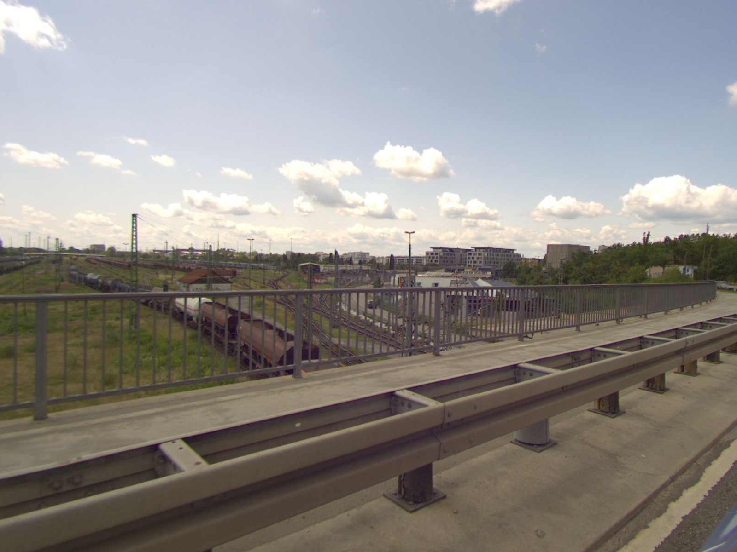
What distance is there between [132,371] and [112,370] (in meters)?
4.28

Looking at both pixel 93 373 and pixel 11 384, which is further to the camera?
pixel 93 373

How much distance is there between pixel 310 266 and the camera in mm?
46311

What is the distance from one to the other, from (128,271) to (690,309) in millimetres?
53106

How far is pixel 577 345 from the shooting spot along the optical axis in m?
7.95

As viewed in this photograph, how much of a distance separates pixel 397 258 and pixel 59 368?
3939cm

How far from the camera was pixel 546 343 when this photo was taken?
8.02 metres

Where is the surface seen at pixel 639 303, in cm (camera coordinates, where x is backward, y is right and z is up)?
(-1234, 751, -74)

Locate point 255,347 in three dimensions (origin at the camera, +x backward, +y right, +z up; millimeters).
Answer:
(-37951, -9135, -5646)

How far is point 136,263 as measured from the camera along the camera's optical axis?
52943 mm

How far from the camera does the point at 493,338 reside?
7612 millimetres

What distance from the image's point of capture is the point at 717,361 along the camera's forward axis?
6.84m

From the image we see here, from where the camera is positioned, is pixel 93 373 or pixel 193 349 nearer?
pixel 93 373

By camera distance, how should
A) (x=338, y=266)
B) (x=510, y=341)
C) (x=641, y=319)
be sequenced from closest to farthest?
(x=510, y=341), (x=641, y=319), (x=338, y=266)

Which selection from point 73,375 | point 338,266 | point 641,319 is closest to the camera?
point 641,319

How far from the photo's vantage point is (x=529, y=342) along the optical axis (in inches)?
320

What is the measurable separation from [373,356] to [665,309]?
117 ft

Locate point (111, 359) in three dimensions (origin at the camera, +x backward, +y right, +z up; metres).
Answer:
(-42.20, -22.91, -7.14)

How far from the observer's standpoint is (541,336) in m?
9.01

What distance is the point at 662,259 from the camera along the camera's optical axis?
73.9 m

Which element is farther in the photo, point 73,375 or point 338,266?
point 338,266

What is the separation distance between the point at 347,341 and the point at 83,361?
27.4 meters

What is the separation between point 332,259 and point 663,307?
55723mm
